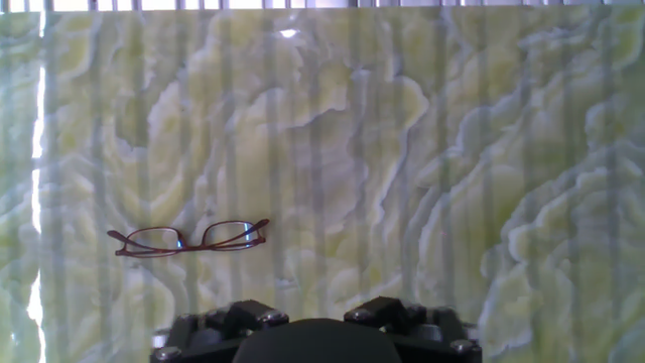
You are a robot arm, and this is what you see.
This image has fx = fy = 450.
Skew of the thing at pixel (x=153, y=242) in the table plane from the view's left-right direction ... 4°
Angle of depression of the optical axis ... 88°
